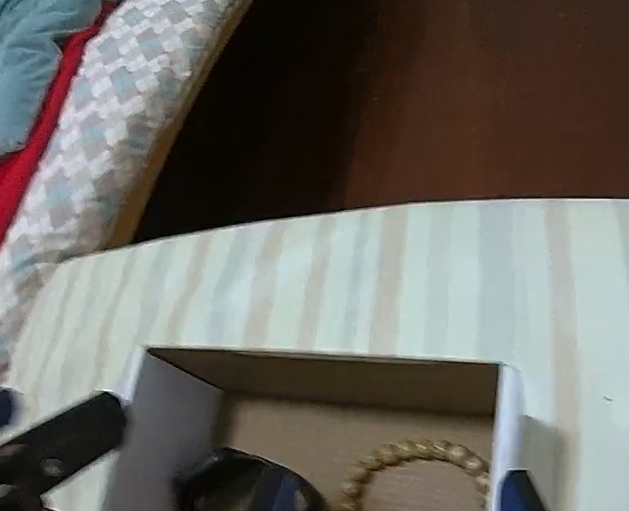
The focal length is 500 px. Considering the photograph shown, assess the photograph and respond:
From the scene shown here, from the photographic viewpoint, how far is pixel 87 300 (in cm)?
40.4

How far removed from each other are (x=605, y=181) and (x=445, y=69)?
0.468 metres

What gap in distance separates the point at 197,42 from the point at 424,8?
2.688ft

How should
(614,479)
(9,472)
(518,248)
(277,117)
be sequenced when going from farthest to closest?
(277,117)
(518,248)
(614,479)
(9,472)

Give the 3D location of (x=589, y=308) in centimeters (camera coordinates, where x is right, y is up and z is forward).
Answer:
(13.5, -2.2, 21.9)

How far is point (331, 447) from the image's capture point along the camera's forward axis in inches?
9.48

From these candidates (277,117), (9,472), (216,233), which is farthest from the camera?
(277,117)

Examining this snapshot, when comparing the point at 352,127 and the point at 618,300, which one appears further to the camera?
the point at 352,127

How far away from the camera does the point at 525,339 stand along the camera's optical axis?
0.746 feet

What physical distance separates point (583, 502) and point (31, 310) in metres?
0.496

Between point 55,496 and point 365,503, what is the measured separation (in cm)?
25.4

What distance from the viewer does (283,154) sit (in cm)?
110.3

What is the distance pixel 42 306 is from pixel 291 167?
70.2cm

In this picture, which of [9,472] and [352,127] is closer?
[9,472]

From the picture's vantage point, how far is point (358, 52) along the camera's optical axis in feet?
4.012

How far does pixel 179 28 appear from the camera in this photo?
667 mm

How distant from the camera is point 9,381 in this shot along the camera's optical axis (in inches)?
16.18

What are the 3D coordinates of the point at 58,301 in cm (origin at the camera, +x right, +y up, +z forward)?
(-24.4, -3.2, 42.9)

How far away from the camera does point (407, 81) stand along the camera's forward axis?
42.61 inches

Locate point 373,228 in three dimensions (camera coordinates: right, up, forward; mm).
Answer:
(36, 17, 304)

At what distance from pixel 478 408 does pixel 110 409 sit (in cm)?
15.4

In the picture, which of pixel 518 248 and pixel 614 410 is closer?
pixel 614 410

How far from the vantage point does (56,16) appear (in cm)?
66.0
